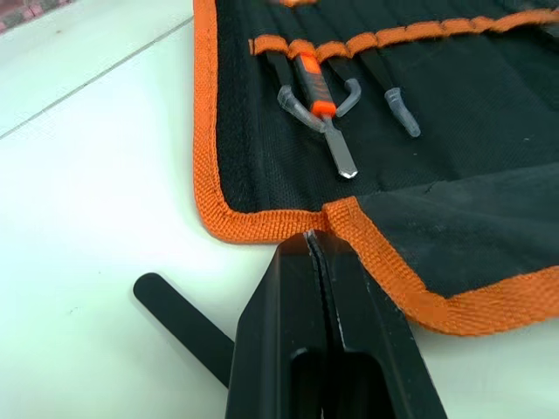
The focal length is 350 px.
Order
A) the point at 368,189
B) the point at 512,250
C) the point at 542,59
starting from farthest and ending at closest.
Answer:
the point at 542,59 > the point at 368,189 > the point at 512,250

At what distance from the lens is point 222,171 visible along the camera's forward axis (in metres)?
0.118

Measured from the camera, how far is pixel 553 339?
8.0cm

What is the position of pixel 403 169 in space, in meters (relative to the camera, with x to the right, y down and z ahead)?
(0.044, -0.014, 0.120)

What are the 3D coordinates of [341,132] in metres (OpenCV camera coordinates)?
(0.025, -0.030, 0.135)

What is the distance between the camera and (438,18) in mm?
179

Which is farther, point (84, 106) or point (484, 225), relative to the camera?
point (84, 106)

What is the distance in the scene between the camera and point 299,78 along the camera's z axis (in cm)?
15.0

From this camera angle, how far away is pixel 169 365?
0.282 feet

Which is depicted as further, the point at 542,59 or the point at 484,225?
the point at 542,59

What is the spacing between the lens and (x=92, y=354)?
89mm

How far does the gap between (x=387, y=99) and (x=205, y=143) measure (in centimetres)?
7.8

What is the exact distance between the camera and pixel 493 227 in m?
0.096

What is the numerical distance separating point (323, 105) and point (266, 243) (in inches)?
2.51

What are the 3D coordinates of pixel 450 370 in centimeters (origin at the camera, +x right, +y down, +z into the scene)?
(4.0, 3.7, 7.8)

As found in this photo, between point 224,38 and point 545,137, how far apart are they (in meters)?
0.139

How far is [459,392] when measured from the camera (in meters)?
0.076

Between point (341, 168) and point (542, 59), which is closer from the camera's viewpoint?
point (341, 168)

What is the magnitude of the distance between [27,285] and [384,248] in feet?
0.351

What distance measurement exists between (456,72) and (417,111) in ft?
0.108

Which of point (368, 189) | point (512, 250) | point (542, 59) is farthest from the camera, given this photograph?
point (542, 59)

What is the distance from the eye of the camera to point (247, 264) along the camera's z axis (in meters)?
0.101

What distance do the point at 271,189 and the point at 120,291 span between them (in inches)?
2.17
